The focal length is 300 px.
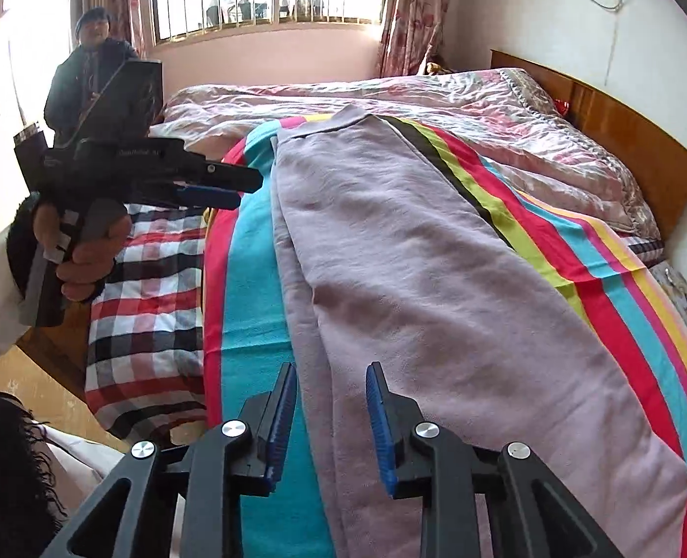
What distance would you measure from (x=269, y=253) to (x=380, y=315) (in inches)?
4.87

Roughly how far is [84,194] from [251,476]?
0.647 ft

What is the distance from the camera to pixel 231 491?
0.188ft

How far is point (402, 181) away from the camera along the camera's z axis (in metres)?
0.297

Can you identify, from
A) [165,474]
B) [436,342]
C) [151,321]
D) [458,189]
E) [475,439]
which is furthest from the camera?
[151,321]

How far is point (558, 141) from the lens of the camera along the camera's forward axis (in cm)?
96.9

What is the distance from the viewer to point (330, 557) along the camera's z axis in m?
0.107

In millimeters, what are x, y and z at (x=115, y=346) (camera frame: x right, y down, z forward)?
(-364, 101, 375)

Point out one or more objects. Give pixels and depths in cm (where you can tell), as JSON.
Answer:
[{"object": "pink quilt", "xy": [429, 102], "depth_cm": 124.1}, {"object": "plaid sheet", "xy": [149, 293], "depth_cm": 46.6}, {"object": "person", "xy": [90, 72]}]

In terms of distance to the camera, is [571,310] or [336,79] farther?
[336,79]

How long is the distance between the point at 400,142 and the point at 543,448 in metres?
0.355

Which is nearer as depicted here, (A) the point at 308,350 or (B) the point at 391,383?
(B) the point at 391,383

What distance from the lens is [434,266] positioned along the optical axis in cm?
21.8

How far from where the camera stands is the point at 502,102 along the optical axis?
3.916 feet

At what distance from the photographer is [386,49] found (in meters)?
1.660

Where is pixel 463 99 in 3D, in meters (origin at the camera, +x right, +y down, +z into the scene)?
(0.617, -0.929, 1.272)

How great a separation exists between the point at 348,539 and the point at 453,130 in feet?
3.934

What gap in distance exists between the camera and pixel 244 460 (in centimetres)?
6.8
